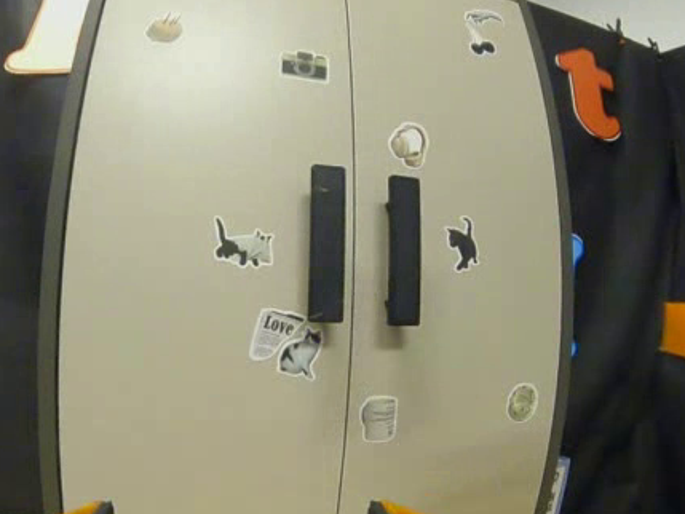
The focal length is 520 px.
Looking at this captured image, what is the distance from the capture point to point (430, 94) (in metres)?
0.507

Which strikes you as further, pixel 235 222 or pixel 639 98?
pixel 639 98

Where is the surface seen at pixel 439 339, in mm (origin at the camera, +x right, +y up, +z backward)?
(94, -86, -472)

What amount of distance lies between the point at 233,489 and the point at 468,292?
11.84 inches

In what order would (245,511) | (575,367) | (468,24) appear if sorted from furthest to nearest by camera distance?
(575,367) → (468,24) → (245,511)

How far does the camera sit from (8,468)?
0.670m

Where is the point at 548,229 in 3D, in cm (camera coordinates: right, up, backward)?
(23.0, 3.7, -53.5)

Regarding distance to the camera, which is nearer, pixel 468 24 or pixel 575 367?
pixel 468 24

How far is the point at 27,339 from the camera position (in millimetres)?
709

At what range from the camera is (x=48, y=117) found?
2.456 ft

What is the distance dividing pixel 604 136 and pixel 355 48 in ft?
2.776

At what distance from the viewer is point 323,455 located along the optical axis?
426mm

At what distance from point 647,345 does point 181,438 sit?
110.6cm

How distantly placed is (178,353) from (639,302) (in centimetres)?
107.4

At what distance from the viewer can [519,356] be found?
1.651 ft

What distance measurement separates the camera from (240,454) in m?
0.402

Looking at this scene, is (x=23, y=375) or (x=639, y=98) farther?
(x=639, y=98)

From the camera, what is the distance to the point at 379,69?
491mm

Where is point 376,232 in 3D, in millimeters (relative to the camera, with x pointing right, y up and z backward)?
(31, 25, -460)

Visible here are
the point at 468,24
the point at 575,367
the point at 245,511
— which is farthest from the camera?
the point at 575,367

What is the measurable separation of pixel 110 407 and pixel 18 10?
92.0 cm

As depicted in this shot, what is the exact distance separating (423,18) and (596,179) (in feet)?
2.365

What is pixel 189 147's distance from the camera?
0.413m
